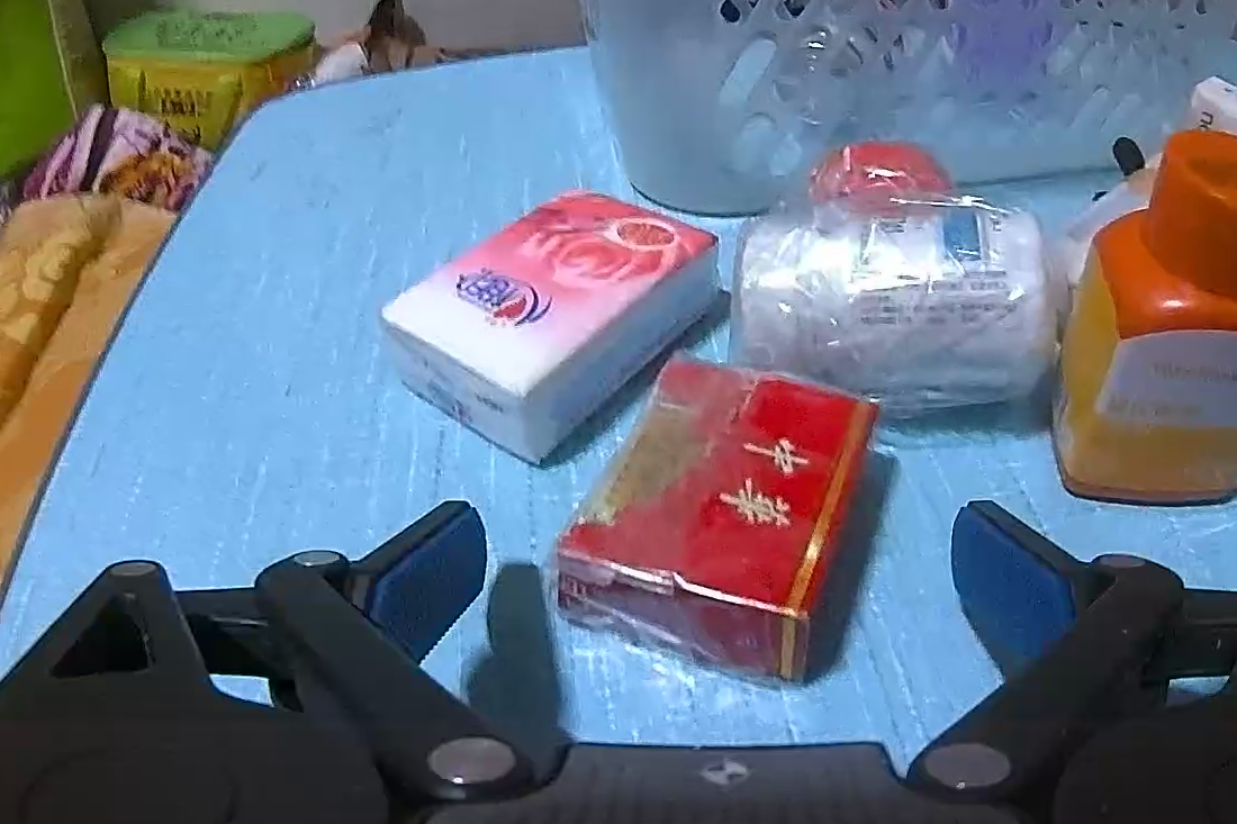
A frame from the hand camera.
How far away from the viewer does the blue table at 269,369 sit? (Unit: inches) About 8.2 in from the camera.
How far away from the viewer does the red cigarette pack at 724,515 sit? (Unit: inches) About 5.6 in from the camera.
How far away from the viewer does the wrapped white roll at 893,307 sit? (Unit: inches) About 6.6 in from the camera.
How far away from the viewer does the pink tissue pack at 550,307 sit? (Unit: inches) About 7.2 in from the camera.
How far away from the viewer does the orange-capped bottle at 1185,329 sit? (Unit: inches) About 5.3 in from the camera.
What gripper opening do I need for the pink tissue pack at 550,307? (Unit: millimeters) I'd estimate 73 mm.
